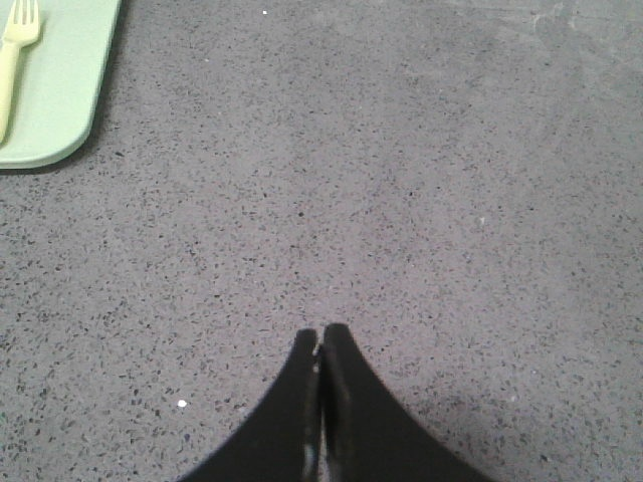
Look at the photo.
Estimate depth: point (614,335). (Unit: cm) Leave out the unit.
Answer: 27.0
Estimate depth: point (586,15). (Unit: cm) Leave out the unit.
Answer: 46.6
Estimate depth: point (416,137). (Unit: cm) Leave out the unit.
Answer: 35.2
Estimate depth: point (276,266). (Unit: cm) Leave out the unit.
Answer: 28.0
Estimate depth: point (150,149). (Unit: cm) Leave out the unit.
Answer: 32.7
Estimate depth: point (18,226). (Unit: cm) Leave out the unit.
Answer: 28.4
